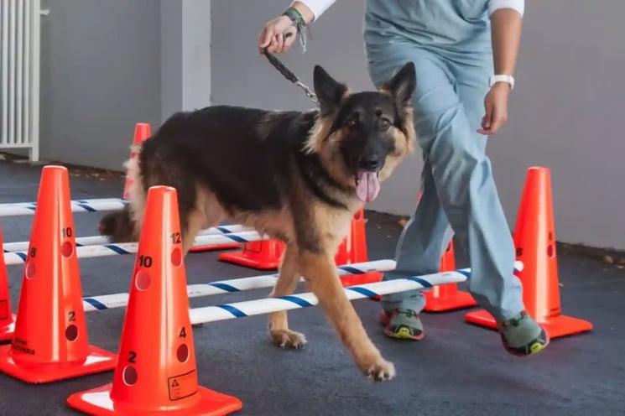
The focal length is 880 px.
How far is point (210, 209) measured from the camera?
3371 mm

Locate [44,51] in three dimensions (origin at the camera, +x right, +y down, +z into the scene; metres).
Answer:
(-2.97, -1.74, 9.74)

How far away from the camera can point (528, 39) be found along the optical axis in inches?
217

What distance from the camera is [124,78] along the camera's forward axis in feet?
28.4

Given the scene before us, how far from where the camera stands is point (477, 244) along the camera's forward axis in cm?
304

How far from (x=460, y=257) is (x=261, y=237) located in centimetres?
201

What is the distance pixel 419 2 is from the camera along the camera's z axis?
311 centimetres

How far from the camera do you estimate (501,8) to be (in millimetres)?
2992

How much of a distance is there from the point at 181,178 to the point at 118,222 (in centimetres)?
53

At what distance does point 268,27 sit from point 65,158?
277 inches

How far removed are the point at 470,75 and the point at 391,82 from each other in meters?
0.41

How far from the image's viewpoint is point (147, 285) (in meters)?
2.48

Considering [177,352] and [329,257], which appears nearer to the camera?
[177,352]

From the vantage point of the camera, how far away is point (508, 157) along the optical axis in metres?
5.69

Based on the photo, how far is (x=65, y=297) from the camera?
9.38ft

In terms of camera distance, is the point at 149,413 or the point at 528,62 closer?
the point at 149,413

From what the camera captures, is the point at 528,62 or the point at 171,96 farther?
the point at 171,96

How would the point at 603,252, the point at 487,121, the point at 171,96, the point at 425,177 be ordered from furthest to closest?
the point at 171,96 > the point at 603,252 > the point at 425,177 > the point at 487,121

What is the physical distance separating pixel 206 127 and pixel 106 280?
4.47 ft

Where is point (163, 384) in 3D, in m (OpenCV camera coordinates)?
(-0.42, 0.49, 2.46)

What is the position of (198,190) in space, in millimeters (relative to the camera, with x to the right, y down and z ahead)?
(-431, -65, 3311)

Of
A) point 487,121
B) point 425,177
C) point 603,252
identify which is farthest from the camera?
point 603,252

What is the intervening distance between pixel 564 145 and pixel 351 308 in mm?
2978
